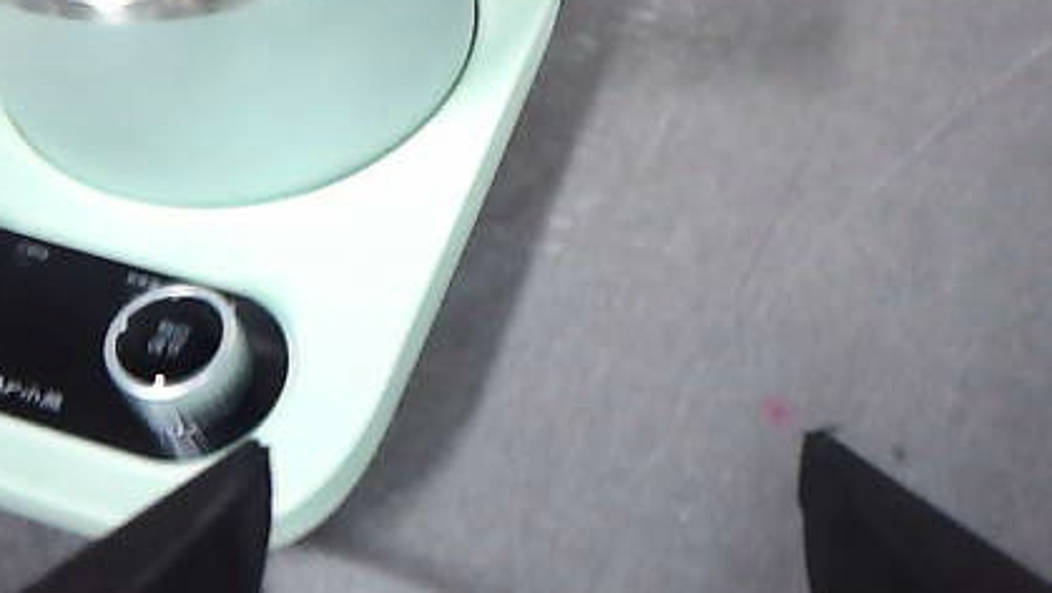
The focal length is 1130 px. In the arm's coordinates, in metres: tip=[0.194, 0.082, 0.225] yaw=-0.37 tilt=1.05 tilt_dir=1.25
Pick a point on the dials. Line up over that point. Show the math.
Dials: pixel (174, 345)
Going straight down, the gripper lands: below the image
Gap right in the image ≈ -0.099 m
Gap up in the image ≈ 0.096 m
Image right, in the arm's axes = (cos(yaw), sin(yaw)) = (cos(-0.37), sin(-0.37)) = (0.932, -0.362)
Image up, in the arm's axes = (-sin(yaw), cos(yaw)) = (0.362, 0.932)
Move = gap right × image right + gap up × image up = -0.099 × (0.932, -0.362) + 0.096 × (0.362, 0.932) = (-0.058, 0.125) m
Goal = tip + move = (0.194, 0.082) + (-0.058, 0.125) = (0.136, 0.207) m
Distance to move = √((-0.058)² + 0.125²) = 0.138 m
Lined up before the move (within 0.02 m)? 0.138 ≥ 0.02, so no
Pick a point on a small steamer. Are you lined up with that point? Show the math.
Small steamer: pixel (209, 56)
Going straight down, the gripper lands: below the image
Gap right in the image ≈ -0.087 m
Gap up in the image ≈ 0.149 m
Image right, in the arm's axes = (cos(yaw), sin(yaw)) = (cos(-0.37), sin(-0.37)) = (0.932, -0.362)
Image up, in the arm's axes = (-sin(yaw), cos(yaw)) = (0.362, 0.932)
Move = gap right × image right + gap up × image up = -0.087 × (0.932, -0.362) + 0.149 × (0.362, 0.932) = (-0.027, 0.170) m
Goal = tip + move = (0.194, 0.082) + (-0.027, 0.170) = (0.167, 0.252) m
Distance to move = √((-0.027)² + 0.170²) = 0.172 m
Lined up (within 0.02 m)? 0.172 ≥ 0.02, so no
